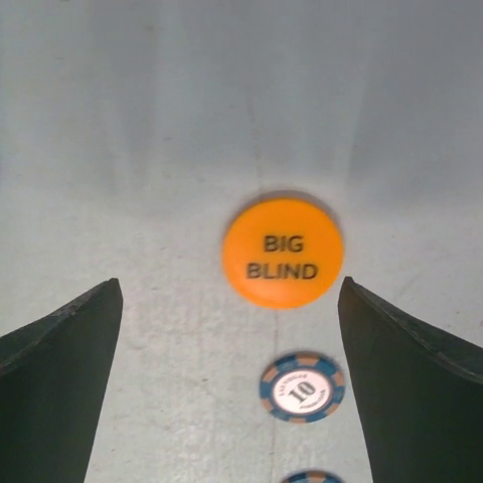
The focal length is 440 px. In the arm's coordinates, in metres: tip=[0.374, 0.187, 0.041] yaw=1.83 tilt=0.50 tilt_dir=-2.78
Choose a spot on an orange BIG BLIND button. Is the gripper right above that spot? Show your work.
Orange BIG BLIND button: at (284, 252)
Where the gripper would land: (232, 256)
Error right in the image ≈ 0.020 m
Error up in the image ≈ 0.003 m
Image right, in the arm's axes = (cos(yaw), sin(yaw)) = (cos(1.83), sin(1.83)) = (-0.256, 0.967)
Image up, in the arm's axes = (-sin(yaw), cos(yaw)) = (-0.967, -0.256)
Move = error right × image right + error up × image up = 0.020 × (-0.256, 0.967) + 0.003 × (-0.967, -0.256) = (-0.008, 0.019) m
Goal = tip + move = (0.374, 0.187) + (-0.008, 0.019) = (0.366, 0.206) m
Distance to move = √((-0.008)² + 0.019²) = 0.021 m
Lined up (within 0.02 m)? 0.021 ≥ 0.02, so no
